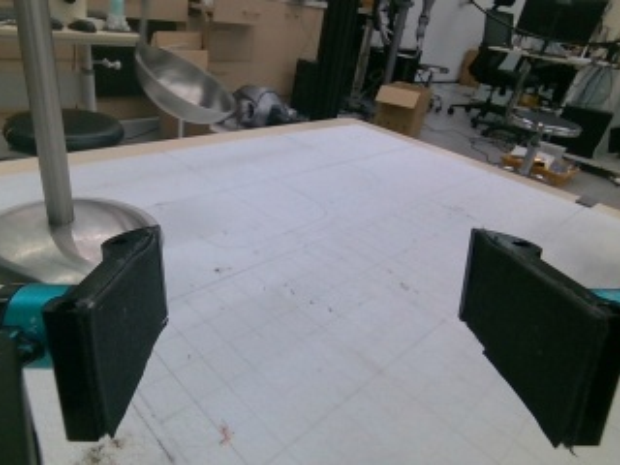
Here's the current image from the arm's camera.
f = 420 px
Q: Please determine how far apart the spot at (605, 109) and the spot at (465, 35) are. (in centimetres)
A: 195.2
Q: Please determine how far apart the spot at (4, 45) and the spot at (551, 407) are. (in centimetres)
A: 255.2
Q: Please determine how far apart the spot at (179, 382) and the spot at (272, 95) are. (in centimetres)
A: 272.1
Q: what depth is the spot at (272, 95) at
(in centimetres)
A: 275.4
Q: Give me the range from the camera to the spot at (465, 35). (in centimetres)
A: 474.7
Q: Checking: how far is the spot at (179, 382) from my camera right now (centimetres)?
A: 22.2
